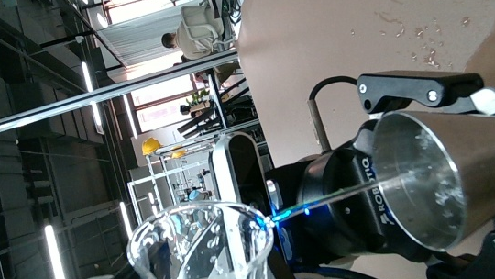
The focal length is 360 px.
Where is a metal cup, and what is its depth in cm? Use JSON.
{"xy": [459, 164], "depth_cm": 12.5}
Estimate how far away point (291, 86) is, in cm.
83.2
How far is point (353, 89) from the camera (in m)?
0.517
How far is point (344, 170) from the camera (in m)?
0.241
